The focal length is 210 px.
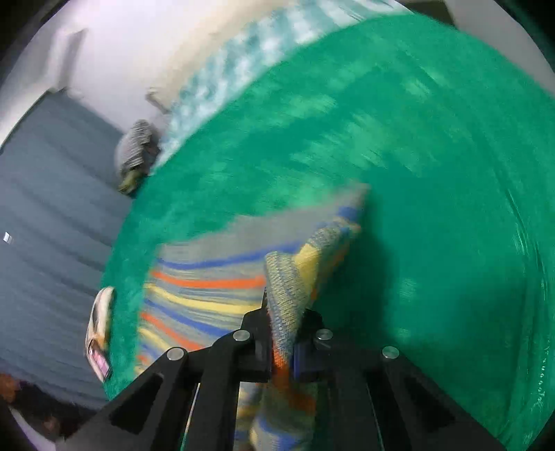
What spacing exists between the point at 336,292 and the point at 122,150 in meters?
2.440

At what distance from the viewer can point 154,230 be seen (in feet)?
1.741

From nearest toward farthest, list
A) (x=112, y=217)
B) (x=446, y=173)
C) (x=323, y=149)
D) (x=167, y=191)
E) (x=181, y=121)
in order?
(x=446, y=173) < (x=323, y=149) < (x=167, y=191) < (x=181, y=121) < (x=112, y=217)

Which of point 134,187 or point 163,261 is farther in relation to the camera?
point 134,187

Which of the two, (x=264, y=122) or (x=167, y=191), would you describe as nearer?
(x=264, y=122)

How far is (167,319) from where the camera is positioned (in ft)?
0.906

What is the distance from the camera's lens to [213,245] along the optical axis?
0.878ft

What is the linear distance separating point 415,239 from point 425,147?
0.281ft

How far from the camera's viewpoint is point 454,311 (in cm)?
8.6

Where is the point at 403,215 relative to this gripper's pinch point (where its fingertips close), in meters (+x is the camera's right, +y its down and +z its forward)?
(0.087, -0.051, 0.003)

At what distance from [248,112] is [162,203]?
0.384m

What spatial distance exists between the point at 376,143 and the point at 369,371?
187 mm

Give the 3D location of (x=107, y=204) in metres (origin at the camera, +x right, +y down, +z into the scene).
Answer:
(-1.640, -0.299, 1.521)

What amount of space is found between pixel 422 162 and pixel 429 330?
0.126m

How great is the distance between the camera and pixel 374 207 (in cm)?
15.1

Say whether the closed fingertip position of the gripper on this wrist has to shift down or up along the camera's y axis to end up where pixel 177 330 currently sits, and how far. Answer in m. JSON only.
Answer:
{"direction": "down", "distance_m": 0.094}

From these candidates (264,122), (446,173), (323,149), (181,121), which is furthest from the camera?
(181,121)

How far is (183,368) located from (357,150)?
21.2 centimetres

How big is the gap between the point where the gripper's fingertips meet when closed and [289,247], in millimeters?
58

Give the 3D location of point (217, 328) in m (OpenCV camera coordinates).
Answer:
(-0.065, 0.097, 0.204)

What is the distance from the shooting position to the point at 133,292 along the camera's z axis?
0.471m

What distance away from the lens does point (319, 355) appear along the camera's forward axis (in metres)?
0.069

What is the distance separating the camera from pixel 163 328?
274mm

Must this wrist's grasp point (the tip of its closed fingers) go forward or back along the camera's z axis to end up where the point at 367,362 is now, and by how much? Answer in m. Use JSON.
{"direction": "back", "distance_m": 0.070}

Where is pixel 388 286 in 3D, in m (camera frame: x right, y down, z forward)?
(0.069, 0.032, 0.119)

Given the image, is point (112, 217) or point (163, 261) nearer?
point (163, 261)

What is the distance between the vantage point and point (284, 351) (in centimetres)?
7.3
